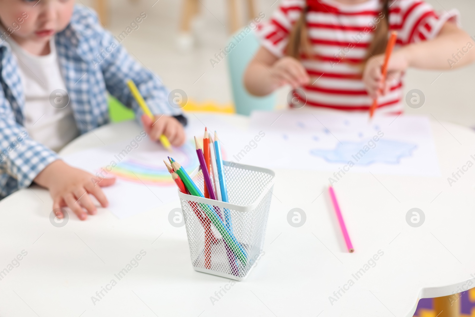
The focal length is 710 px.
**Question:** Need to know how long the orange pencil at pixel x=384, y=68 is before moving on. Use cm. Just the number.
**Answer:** 13.8

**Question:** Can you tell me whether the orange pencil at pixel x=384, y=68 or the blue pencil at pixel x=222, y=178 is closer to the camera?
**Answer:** blue pencil

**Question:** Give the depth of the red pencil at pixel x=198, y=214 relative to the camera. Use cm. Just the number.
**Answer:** 76.9

